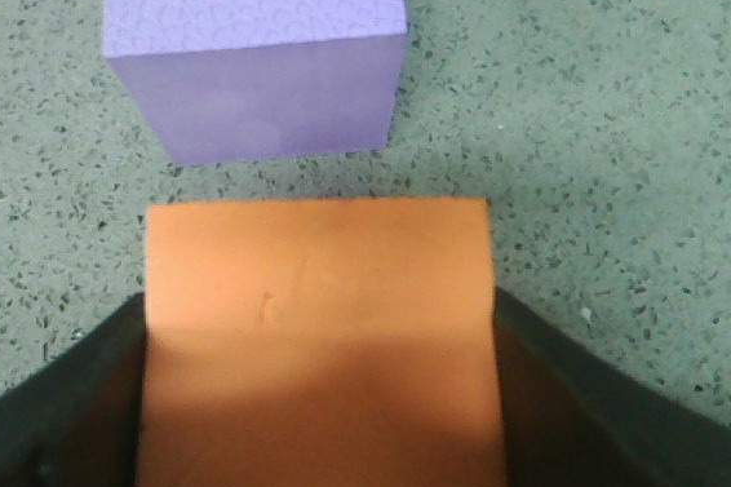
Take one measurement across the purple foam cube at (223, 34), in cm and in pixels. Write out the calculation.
Physical size ~ 5.9 cm
Edge pixels: (103, 34), (406, 34)
Size in the image = 406 - 103 = 303 px
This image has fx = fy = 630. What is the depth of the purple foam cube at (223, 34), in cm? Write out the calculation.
Distance = focal length * physical size / size in the image = 630 * 5.9 / 303 = 12.3 cm
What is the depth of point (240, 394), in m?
0.098
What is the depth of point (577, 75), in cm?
18.5
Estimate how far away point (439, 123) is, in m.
0.181
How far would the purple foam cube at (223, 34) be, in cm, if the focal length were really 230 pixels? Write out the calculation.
Distance = focal length * physical size / size in the image = 230 * 5.9 / 303 = 4.5 cm
